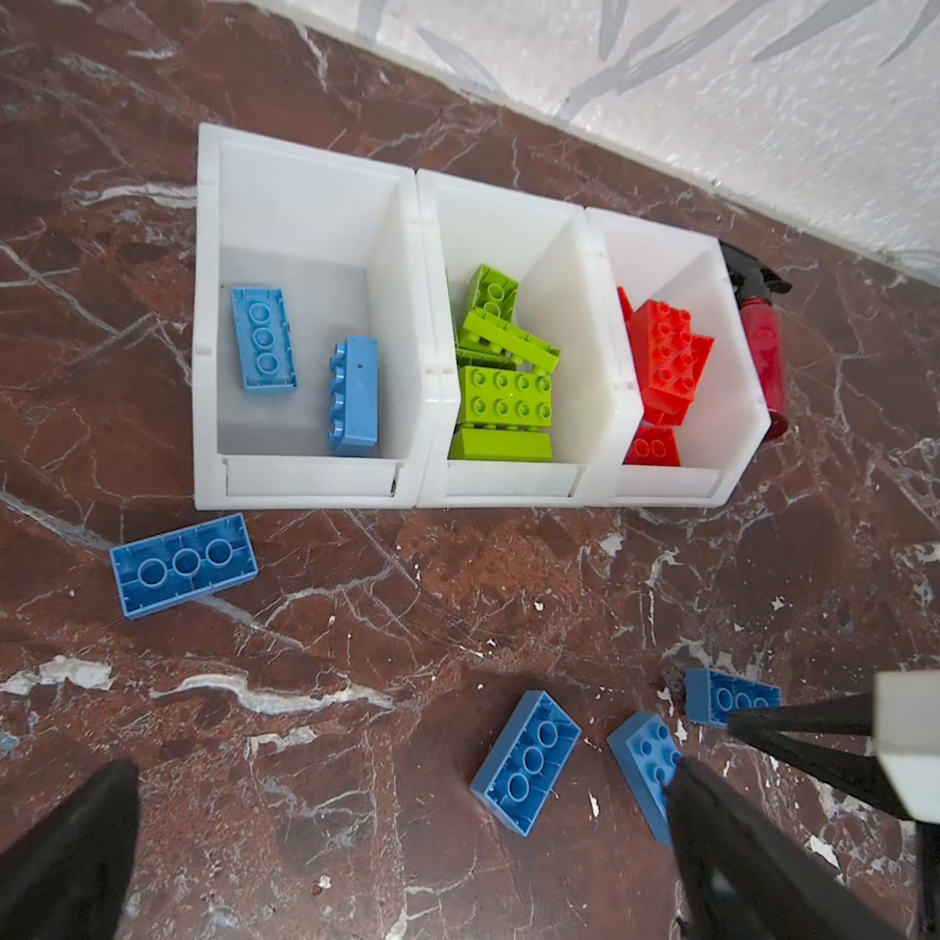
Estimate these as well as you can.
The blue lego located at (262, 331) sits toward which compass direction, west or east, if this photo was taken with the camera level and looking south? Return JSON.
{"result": "east"}

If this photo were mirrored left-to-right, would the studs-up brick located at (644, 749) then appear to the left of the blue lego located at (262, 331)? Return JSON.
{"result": "yes"}

